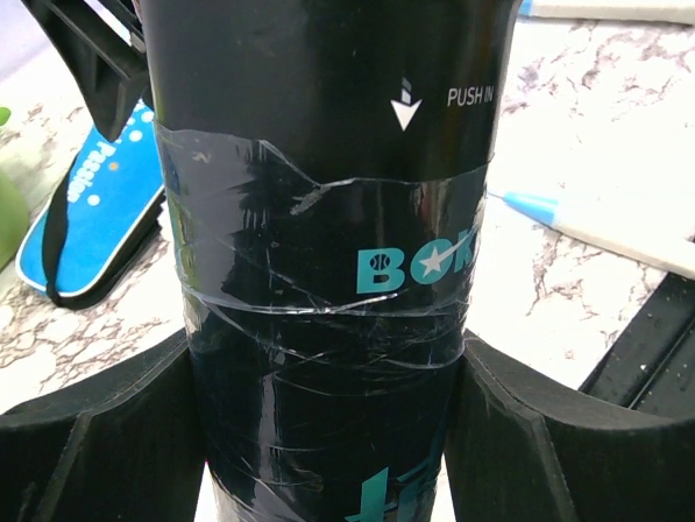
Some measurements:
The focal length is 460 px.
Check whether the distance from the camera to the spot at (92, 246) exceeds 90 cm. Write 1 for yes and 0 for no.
0
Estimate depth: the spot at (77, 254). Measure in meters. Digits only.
0.419
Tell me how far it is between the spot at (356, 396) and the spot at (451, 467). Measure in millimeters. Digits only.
47
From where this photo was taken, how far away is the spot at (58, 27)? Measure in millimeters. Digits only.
259
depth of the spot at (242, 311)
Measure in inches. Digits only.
3.1
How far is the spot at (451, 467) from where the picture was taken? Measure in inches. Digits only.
4.5
